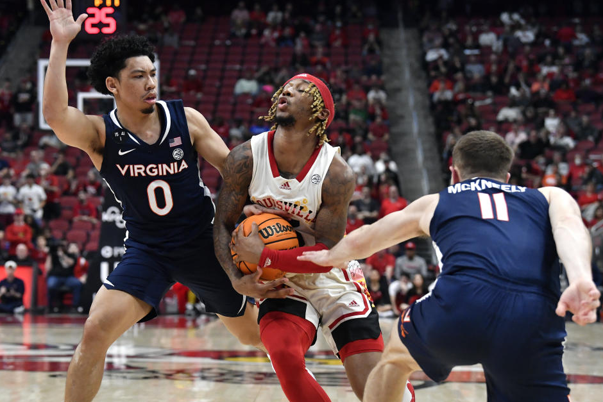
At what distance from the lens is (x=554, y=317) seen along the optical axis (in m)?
2.79

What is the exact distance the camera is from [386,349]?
10.4ft

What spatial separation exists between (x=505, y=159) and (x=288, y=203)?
1.28 metres

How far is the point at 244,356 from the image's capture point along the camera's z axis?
723cm

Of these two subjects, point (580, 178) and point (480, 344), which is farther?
point (580, 178)

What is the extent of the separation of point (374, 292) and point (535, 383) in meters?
8.71

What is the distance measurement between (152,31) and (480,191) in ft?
59.3

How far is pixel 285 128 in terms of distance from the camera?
395 cm

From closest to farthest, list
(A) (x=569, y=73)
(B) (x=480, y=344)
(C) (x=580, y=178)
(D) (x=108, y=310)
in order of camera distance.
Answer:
(B) (x=480, y=344)
(D) (x=108, y=310)
(C) (x=580, y=178)
(A) (x=569, y=73)

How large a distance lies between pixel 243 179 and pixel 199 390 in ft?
6.89

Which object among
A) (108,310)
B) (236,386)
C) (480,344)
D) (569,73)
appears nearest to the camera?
(480,344)

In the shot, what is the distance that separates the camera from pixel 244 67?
62.2 ft

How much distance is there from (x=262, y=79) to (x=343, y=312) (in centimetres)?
1417

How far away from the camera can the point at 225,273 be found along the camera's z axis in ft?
13.8

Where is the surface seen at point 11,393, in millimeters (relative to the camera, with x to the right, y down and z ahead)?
(-2049, 1358, 5126)

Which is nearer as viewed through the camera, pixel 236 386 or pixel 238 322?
pixel 238 322

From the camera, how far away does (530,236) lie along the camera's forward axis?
113 inches

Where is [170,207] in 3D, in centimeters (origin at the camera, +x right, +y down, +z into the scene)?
(-74, 4, 410)

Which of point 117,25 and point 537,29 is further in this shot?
point 537,29

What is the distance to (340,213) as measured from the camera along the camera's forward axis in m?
3.95

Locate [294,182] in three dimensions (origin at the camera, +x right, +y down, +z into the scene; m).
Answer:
(-0.04, -0.10, 3.94)

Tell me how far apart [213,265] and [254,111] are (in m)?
12.7

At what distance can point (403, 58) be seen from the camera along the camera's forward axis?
20.2 meters
